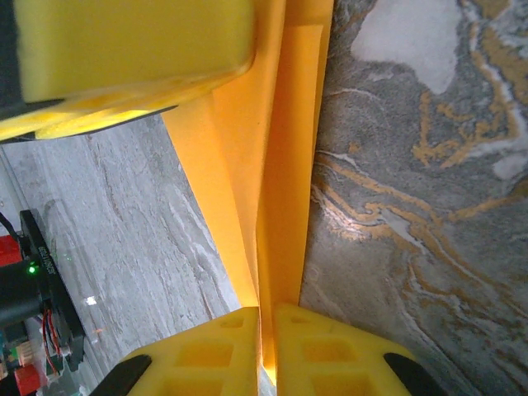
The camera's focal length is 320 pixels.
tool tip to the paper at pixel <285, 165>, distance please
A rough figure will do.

0.05m

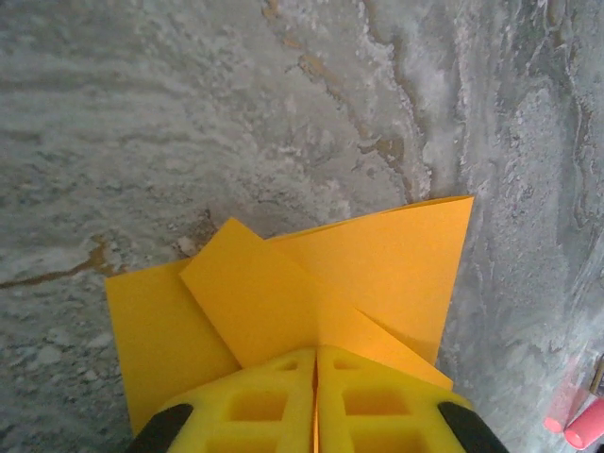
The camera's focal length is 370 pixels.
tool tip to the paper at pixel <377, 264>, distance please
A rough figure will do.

0.03m

